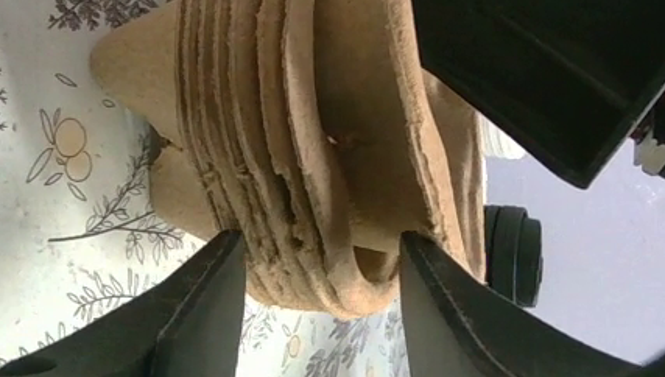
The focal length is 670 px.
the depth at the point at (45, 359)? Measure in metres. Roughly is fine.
0.08 metres

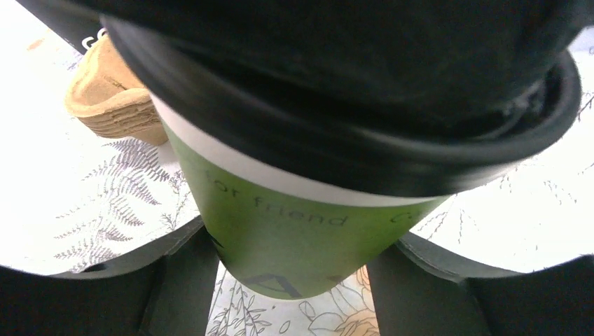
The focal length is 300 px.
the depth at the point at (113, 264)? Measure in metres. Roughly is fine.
0.07 metres

